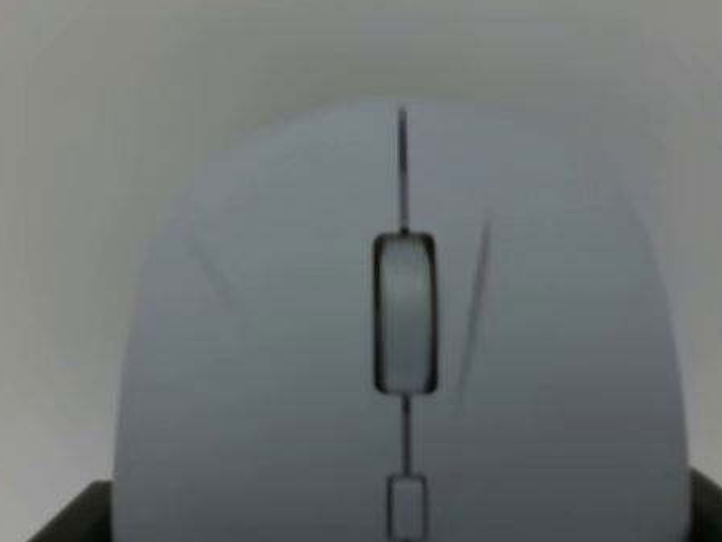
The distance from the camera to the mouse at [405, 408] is 0.097 m.
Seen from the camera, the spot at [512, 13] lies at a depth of 0.152 m.
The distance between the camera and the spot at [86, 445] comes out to 0.158 m.
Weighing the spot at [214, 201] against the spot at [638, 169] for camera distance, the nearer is the spot at [214, 201].
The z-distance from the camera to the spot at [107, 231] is 0.150 m.
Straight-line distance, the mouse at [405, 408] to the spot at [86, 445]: 0.080 m.
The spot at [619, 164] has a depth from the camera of 0.158 m.
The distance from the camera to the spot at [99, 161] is 0.148 m.
